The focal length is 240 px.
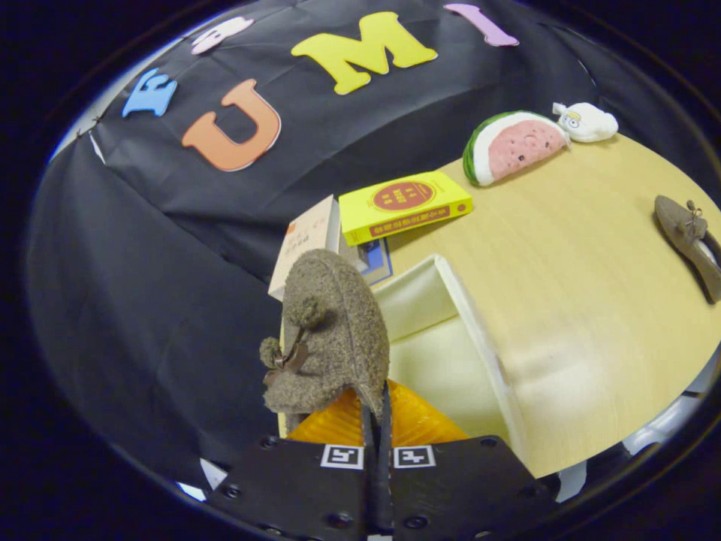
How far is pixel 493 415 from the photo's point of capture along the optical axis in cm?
19.2

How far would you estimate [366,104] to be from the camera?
544mm

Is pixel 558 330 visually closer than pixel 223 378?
Yes

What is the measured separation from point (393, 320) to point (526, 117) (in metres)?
0.56

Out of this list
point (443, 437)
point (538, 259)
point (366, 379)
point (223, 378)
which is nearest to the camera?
point (443, 437)

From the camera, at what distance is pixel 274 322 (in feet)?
2.99

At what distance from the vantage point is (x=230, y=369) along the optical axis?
0.68 meters

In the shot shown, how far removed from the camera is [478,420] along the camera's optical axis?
7.84 inches

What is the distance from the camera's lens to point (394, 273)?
0.46 m

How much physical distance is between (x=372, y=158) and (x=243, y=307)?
74.8cm

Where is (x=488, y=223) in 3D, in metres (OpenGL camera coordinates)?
(0.240, 0.104, -0.406)

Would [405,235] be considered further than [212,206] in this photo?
No

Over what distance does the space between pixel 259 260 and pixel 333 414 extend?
0.92 meters

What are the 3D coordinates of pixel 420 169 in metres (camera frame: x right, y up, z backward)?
(0.186, 0.374, -0.698)

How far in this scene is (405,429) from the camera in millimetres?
84

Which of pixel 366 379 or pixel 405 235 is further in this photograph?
pixel 405 235

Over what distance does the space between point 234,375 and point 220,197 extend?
2.318 ft

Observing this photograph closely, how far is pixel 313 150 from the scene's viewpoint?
0.65 meters

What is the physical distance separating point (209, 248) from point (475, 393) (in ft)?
3.15

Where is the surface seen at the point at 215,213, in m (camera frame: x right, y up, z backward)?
(-0.538, 0.239, -0.744)

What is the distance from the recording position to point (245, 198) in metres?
0.74

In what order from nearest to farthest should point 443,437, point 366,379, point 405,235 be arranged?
point 443,437
point 366,379
point 405,235

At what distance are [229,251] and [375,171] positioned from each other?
0.64 m
